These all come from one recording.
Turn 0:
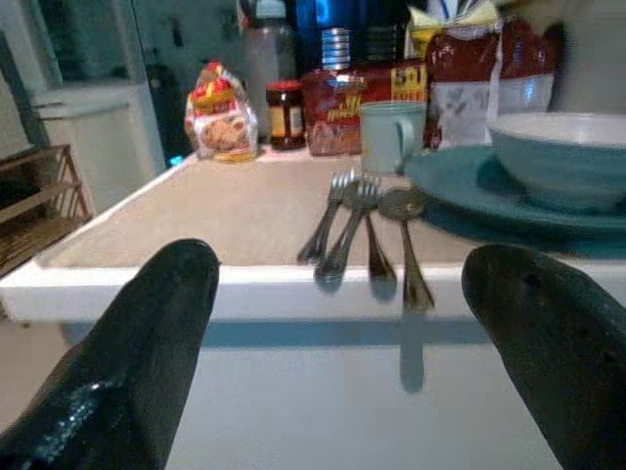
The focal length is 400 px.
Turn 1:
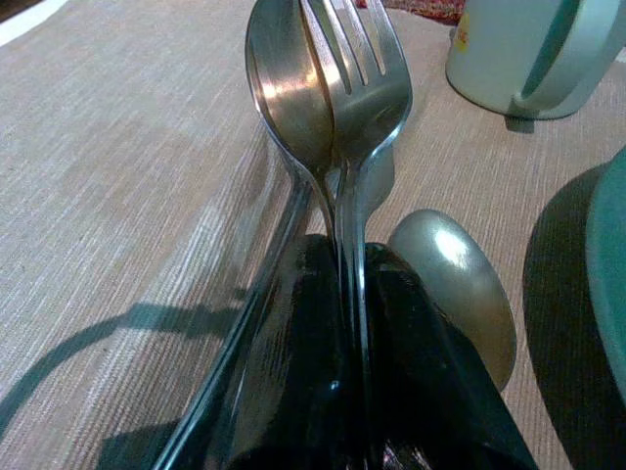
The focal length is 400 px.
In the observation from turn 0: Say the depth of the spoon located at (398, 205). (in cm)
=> 36.6
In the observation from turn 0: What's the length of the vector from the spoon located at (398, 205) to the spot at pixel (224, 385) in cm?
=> 22.0
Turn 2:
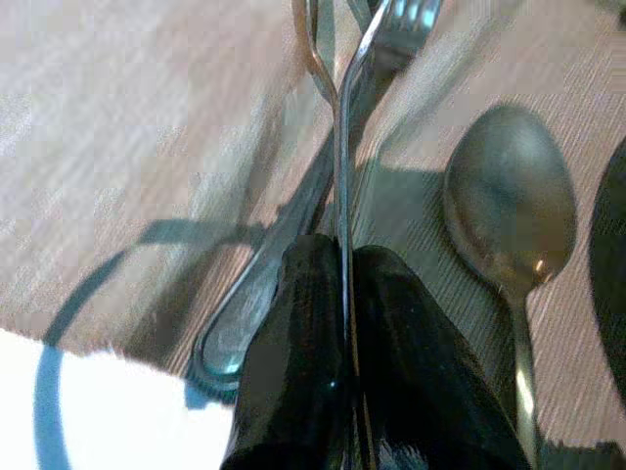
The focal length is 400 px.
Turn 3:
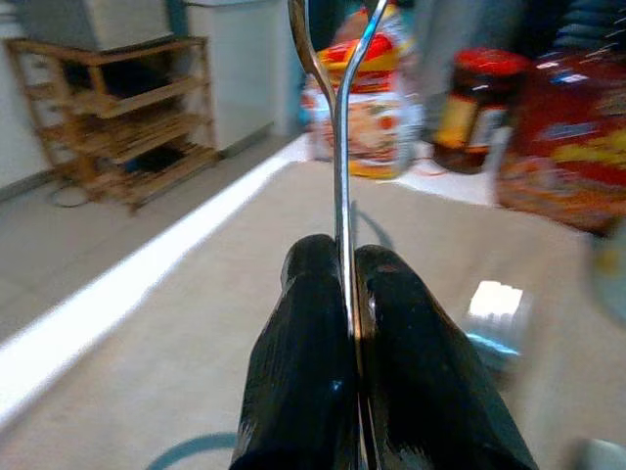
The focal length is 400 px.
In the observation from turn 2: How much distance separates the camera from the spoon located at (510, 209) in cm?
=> 11.4
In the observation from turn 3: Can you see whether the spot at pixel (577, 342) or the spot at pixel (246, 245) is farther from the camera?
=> spot at pixel (246, 245)
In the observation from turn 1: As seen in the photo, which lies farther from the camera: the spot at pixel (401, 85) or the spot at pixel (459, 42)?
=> spot at pixel (459, 42)
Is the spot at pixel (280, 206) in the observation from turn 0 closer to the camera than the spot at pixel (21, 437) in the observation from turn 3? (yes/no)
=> No.
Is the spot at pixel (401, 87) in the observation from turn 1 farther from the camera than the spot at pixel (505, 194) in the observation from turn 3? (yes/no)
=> No.
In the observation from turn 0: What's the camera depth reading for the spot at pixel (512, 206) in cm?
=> 34.0
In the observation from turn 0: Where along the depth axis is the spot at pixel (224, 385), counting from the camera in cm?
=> 33.3
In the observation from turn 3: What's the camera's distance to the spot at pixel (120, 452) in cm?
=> 16.4
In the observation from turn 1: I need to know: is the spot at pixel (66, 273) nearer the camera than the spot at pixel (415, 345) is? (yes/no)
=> No.
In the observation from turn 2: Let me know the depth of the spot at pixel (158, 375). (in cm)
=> 10.4
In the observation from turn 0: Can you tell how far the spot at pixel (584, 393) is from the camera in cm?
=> 6.6
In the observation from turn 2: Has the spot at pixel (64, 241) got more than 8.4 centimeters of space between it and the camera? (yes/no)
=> Yes.
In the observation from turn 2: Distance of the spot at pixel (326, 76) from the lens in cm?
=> 15.5
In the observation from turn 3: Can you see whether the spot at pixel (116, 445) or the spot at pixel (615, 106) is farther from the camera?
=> spot at pixel (615, 106)
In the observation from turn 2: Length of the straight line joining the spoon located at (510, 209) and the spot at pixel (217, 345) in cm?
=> 9.1
